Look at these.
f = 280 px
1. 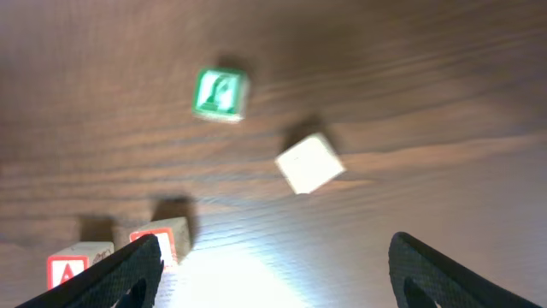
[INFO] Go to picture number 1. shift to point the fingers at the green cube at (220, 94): left: 0.034 m, up: 0.029 m
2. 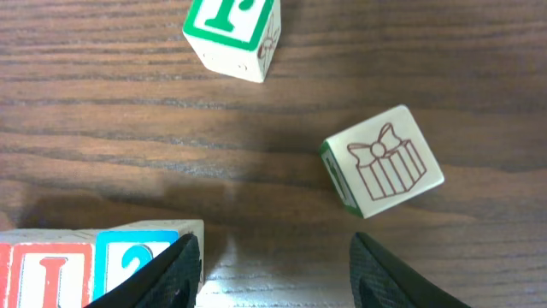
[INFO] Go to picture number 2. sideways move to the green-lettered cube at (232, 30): left: 0.014 m
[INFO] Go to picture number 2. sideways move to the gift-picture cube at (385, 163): right: 0.038 m
